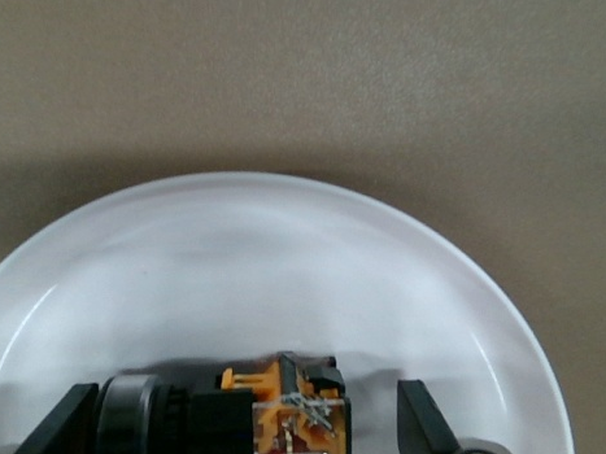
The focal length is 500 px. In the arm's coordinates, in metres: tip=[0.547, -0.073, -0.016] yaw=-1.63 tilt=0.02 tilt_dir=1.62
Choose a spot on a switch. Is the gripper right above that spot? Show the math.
Switch: pixel (293, 446)
Spot straight below the gripper: (248, 391)
Error right in the picture ≈ 0.014 m
Error up in the picture ≈ 0.004 m
Picture right, in the arm's axes = (cos(yaw), sin(yaw)) = (cos(-1.63), sin(-1.63)) = (-0.059, -0.998)
Picture up, in the arm's axes = (-sin(yaw), cos(yaw)) = (0.998, -0.059)
Move = error right × picture right + error up × picture up = 0.014 × (-0.059, -0.998) + 0.004 × (0.998, -0.059) = (0.003, -0.014) m
Target = tip + move = (0.547, -0.073) + (0.003, -0.014) = (0.550, -0.087) m
Length of the move = √(0.003² + (-0.014)²) = 0.014 m
Lined up (within 0.02 m)? 0.014 < 0.02, so yes
